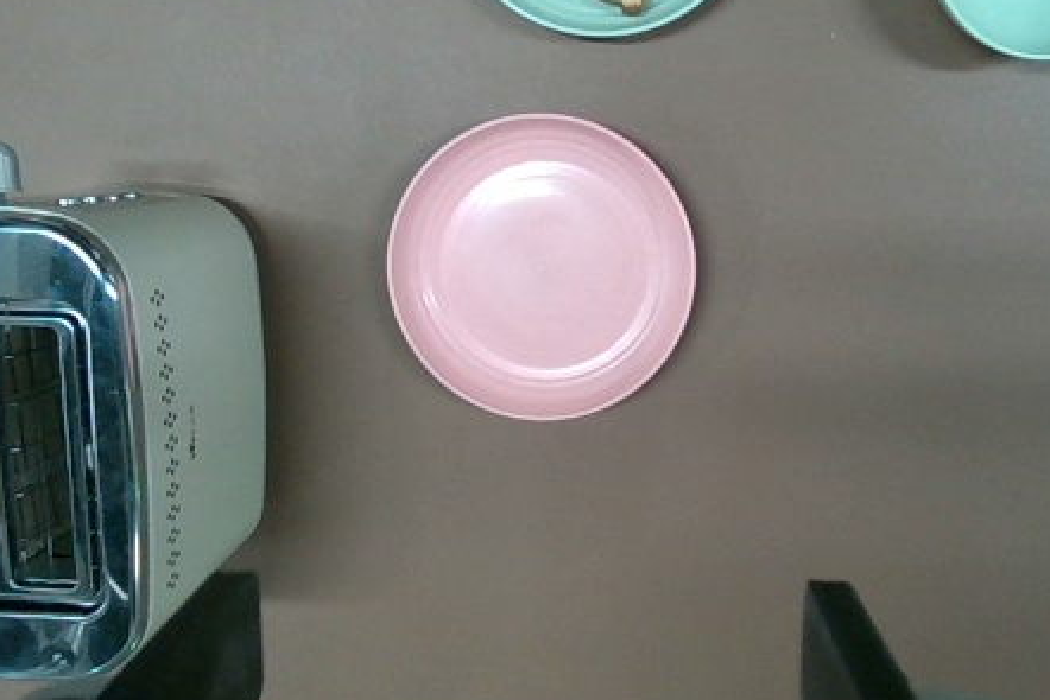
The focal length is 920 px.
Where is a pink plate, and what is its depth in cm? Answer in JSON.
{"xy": [540, 238], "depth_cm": 60.7}
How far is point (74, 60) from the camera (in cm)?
60.7
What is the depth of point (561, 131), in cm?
59.1
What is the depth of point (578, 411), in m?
0.609
